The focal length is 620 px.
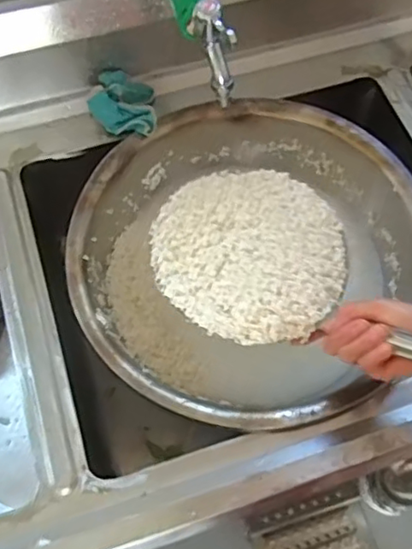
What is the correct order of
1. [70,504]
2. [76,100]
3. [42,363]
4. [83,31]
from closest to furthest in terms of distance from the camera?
[70,504], [42,363], [83,31], [76,100]

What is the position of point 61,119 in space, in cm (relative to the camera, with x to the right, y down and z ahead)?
(-18.4, -19.9, 78.3)

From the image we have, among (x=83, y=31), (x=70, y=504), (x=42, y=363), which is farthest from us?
(x=83, y=31)

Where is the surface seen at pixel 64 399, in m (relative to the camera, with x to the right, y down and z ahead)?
(-0.145, 0.128, 0.631)

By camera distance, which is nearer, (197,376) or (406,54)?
(197,376)

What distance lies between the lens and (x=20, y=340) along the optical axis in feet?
2.14

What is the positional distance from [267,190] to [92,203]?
20.7 centimetres

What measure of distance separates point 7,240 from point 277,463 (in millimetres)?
379

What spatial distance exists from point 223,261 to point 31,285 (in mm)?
222

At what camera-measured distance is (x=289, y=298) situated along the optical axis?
612 mm

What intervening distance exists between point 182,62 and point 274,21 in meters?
0.14

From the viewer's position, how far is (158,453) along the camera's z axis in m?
0.79

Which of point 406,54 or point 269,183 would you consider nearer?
point 269,183

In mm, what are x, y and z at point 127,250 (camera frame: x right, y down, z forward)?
(-100, -31, 785)

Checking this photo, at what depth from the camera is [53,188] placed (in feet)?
2.79

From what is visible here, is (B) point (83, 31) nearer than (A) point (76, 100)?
Yes

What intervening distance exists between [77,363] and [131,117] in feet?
1.08

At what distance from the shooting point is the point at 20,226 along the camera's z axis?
0.71 m

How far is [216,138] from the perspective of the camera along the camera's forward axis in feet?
2.66

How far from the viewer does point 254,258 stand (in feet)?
2.05

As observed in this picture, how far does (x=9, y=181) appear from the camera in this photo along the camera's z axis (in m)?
0.74

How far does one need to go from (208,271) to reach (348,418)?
8.04 inches

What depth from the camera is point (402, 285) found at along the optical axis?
0.73 meters
